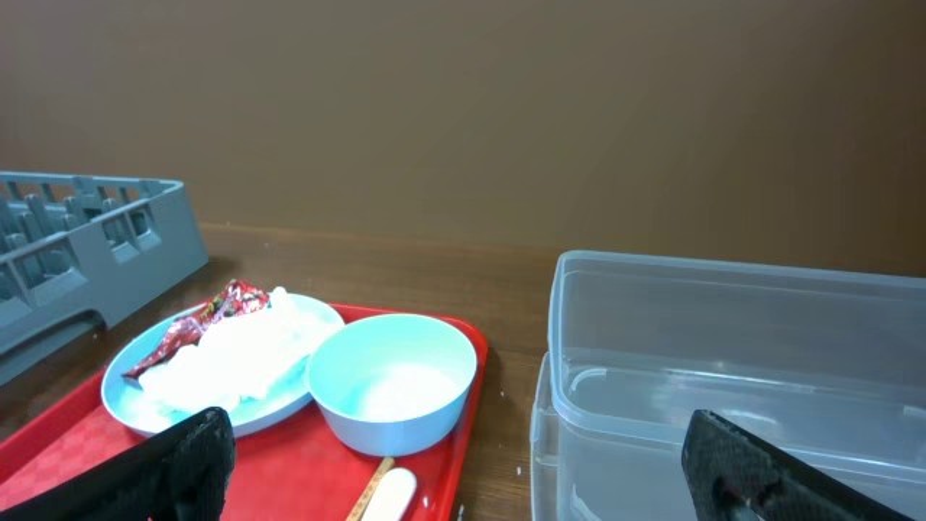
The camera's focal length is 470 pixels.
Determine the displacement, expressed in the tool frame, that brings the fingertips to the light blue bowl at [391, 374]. 2.2 inches to the left; 6.8 inches down; 9.4 inches forward
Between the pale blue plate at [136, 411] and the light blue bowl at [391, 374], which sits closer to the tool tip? The light blue bowl
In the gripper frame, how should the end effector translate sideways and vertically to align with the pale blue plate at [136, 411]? 9.4 inches to the left; 6.8 inches down
